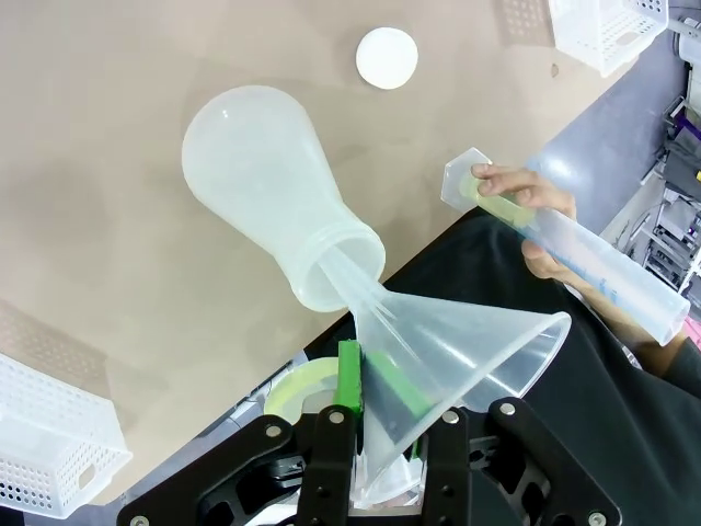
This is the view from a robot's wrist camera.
(1) As seen in the photo, which lies farther from the camera: the spot at pixel [351, 469] or the spot at pixel [221, 98]?
Solution: the spot at pixel [221, 98]
(2) Would you say the spot at pixel [154, 148] lies more than 10 cm from where the camera is? Answer yes or no.
Solution: yes
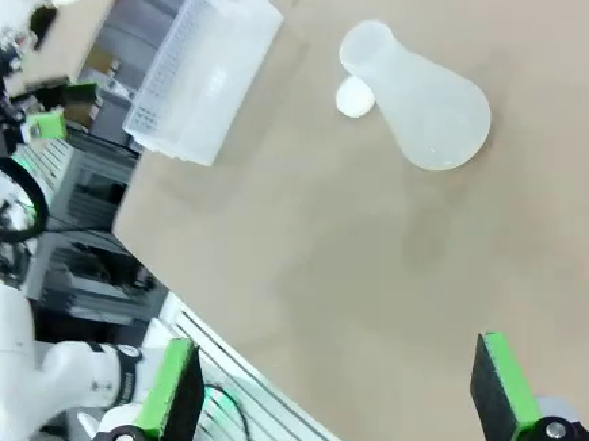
(3) As seen in the photo, which lies farther from the camera: the spot at pixel [248, 37] or the spot at pixel [34, 96]?
Solution: the spot at pixel [248, 37]
(4) Would you say the spot at pixel [67, 263] lies more than 150 cm from where the camera is? Answer yes or no.
Solution: yes
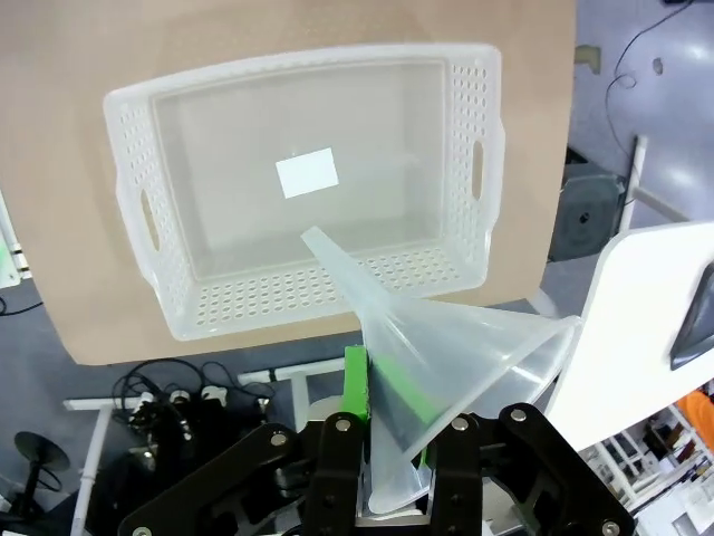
(5) As seen in the photo, which lies farther from the camera: the spot at pixel [221, 487] or the spot at pixel [585, 41]?
Solution: the spot at pixel [585, 41]
(6) Would you say the spot at pixel [298, 404] lies more than 80 cm from where the camera is? Answer yes or no.
Solution: yes
